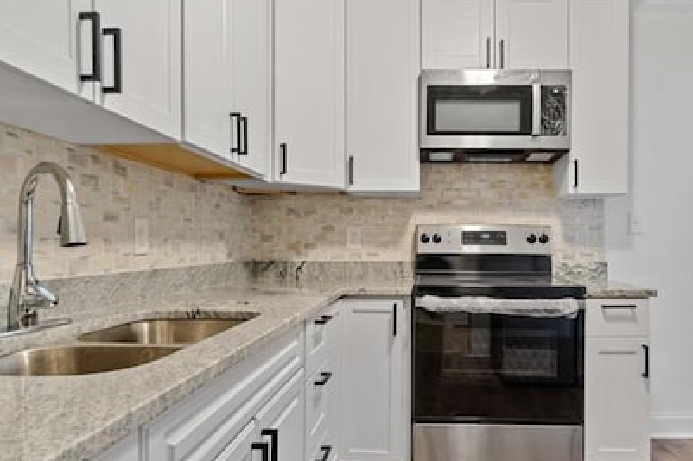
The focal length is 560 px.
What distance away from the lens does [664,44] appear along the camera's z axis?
299 centimetres

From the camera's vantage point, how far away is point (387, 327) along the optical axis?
8.51 feet

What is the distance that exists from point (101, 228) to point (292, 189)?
3.76ft

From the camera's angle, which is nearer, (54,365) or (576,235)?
(54,365)

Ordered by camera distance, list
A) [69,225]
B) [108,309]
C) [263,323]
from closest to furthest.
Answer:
[69,225] < [263,323] < [108,309]

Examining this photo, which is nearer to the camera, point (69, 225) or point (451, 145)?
point (69, 225)

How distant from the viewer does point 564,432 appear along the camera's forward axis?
2.46 meters

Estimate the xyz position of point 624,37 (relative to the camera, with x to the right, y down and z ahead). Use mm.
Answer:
(1387, -966, 2627)

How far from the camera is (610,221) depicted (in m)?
2.99

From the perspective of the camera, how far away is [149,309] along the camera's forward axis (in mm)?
1792

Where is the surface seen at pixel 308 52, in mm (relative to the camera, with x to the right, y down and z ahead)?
(-170, -850, 2702)

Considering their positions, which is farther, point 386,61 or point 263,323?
point 386,61

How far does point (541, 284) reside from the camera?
2.56 m

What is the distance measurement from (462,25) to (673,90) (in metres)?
1.32

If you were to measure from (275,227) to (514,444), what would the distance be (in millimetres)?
1678

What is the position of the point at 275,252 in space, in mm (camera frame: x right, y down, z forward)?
(-379, 121, 3232)

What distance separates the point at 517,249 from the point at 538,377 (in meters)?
0.74

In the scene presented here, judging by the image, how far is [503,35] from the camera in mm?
2713

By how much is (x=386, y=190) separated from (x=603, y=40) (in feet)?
4.35

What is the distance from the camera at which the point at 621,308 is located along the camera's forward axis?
8.04 ft

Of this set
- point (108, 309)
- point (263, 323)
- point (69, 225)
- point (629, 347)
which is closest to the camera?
point (69, 225)

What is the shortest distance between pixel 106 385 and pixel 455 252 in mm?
2316

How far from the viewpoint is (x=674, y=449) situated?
112 inches
